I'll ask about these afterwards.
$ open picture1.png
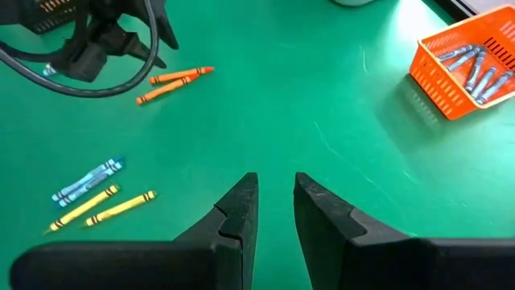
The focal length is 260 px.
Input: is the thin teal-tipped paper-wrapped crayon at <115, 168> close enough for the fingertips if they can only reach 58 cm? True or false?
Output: true
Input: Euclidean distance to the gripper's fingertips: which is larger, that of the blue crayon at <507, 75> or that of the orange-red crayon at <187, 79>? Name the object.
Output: the blue crayon
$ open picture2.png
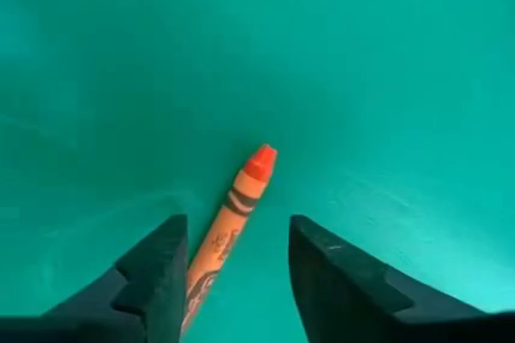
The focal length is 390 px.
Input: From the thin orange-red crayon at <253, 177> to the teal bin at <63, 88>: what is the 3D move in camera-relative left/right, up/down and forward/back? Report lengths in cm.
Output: left by 5.1 cm / up by 2.4 cm / back by 1.0 cm
